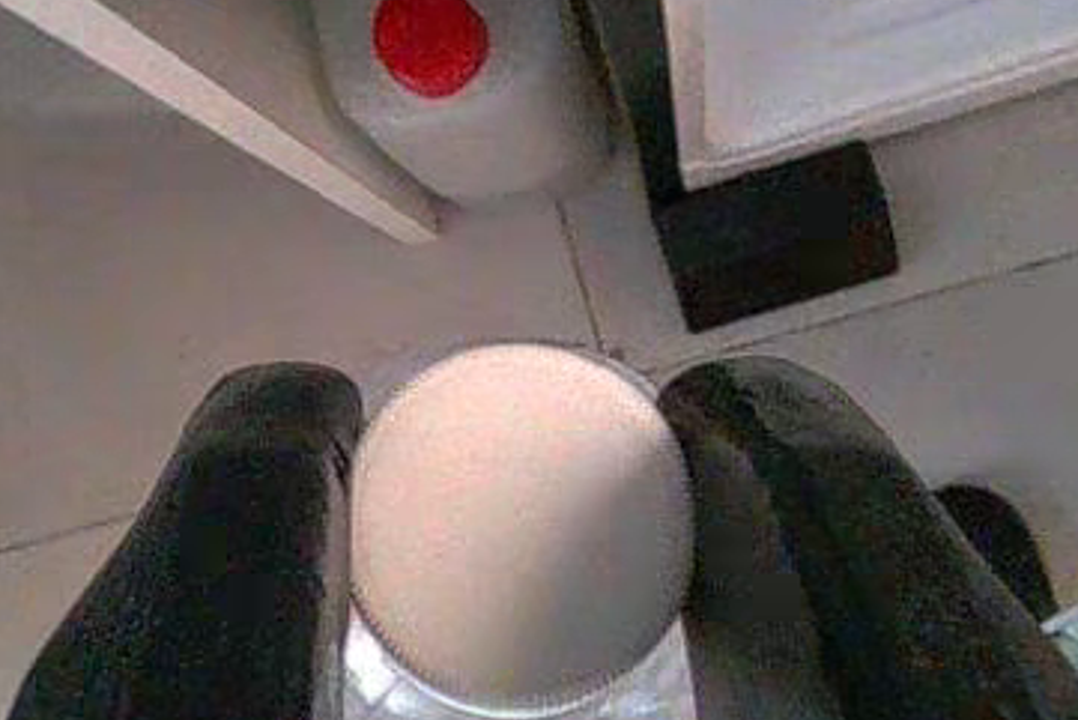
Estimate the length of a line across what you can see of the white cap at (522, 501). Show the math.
Real size ≈ 2.7 cm
Opposite edges: (522, 345), (522, 709)
Apparent size = 709 - 345 = 364 px
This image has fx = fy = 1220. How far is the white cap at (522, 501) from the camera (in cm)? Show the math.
Distance = focal length · real size / apparent size = 1220 · 2.7 / 364 = 9.0 cm
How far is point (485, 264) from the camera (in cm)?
67.8
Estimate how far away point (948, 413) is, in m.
0.62
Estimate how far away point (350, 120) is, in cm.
52.5
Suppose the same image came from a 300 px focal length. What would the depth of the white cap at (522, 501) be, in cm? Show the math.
Distance = focal length · real size / apparent size = 300 · 2.7 / 364 = 2.2 cm
